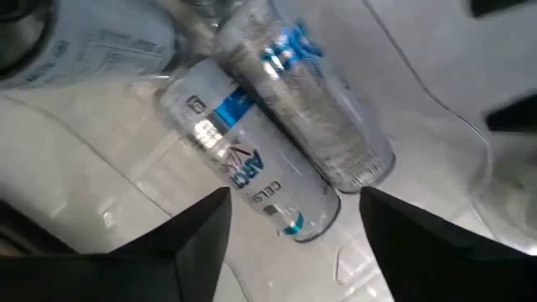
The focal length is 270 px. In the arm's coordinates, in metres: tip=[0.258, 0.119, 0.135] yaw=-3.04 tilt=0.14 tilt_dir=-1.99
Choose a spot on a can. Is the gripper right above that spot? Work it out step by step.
Can: pixel (247, 151)
Where the gripper would land: (281, 149)
Offset right in the picture ≈ -0.024 m
Offset up in the picture ≈ 0.000 m
Picture right, in the arm's axes = (cos(yaw), sin(yaw)) = (cos(-3.04), sin(-3.04)) = (-0.995, -0.101)
Picture up, in the arm's axes = (-sin(yaw), cos(yaw)) = (0.101, -0.995)
Move = offset right × picture right + offset up × picture up = -0.024 × (-0.995, -0.101) + 0.000 × (0.101, -0.995) = (0.024, 0.002) m
Goal = tip + move = (0.258, 0.119) + (0.024, 0.002) = (0.282, 0.121) m
Length of the move = √(0.024² + 0.002²) = 0.024 m
Lined up (within 0.02 m)? 0.024 ≥ 0.02, so no
